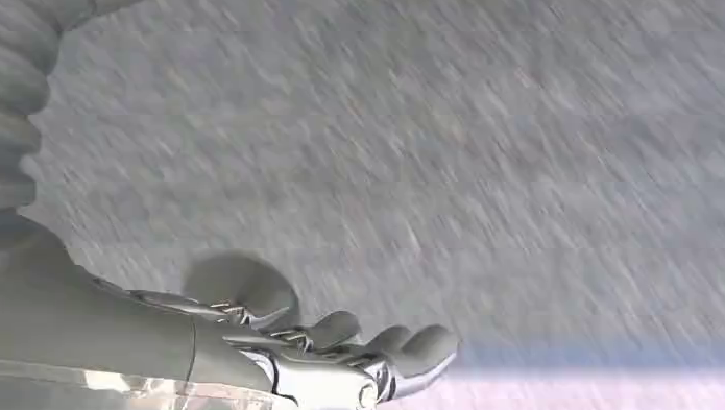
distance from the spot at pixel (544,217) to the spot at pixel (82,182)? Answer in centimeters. Straight line: 99.2 centimeters.
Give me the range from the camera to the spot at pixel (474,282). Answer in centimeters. It's 97.2 centimeters away.
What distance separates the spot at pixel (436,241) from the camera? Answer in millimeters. 944 millimeters from the camera.
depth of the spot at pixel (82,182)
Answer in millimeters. The depth is 987 millimeters.
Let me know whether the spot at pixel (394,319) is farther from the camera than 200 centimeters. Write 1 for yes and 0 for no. 0
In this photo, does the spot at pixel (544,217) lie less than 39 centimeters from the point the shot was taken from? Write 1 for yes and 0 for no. 0
